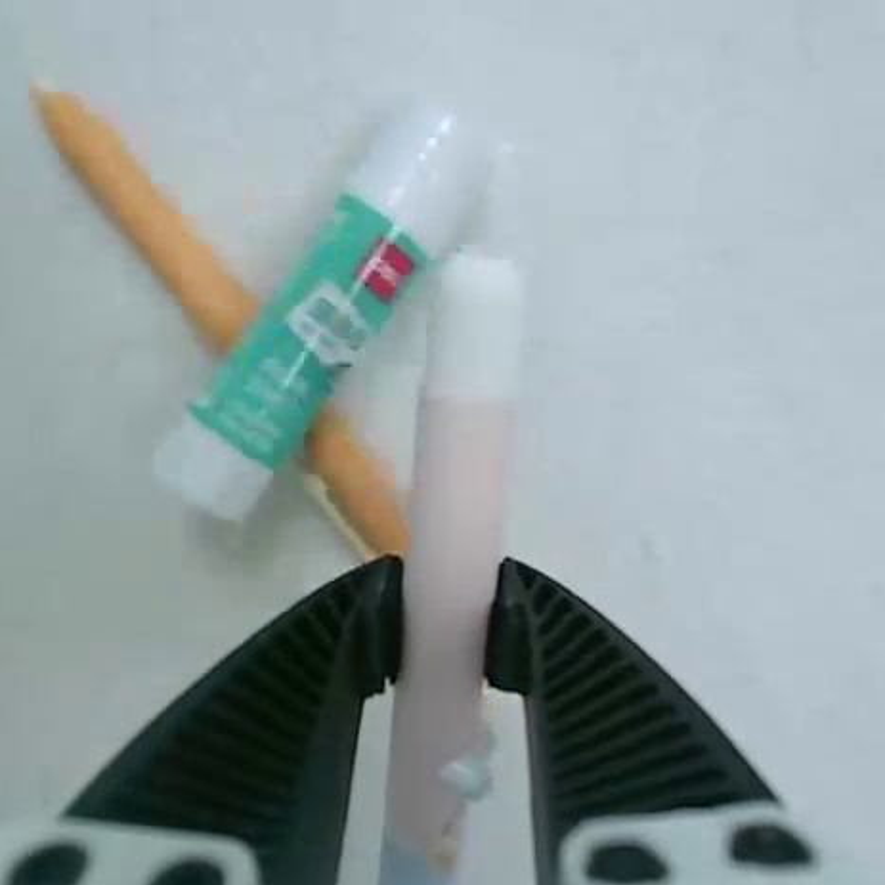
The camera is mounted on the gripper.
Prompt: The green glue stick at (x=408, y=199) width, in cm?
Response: around 1.8 cm

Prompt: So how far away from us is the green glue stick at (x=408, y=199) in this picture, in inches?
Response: around 6.4 in

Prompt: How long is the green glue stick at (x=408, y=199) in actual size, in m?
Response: around 0.090 m

